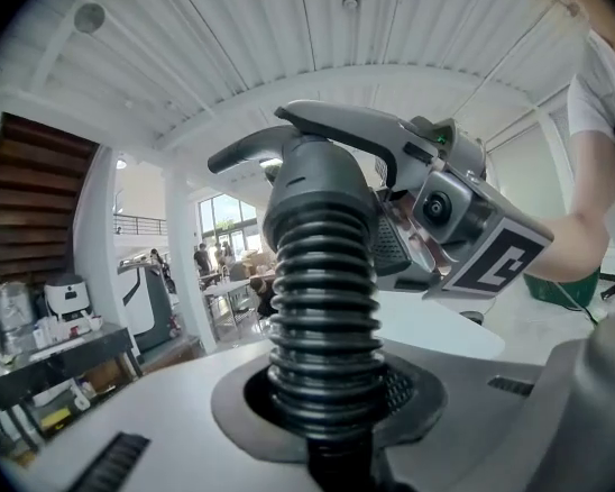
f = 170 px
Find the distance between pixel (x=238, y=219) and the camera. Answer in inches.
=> 184.9 in
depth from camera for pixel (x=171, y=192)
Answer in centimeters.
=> 198.4 cm
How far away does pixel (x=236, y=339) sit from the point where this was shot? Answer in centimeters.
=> 229.8 cm
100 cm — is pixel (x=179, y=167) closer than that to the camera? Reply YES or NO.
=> NO
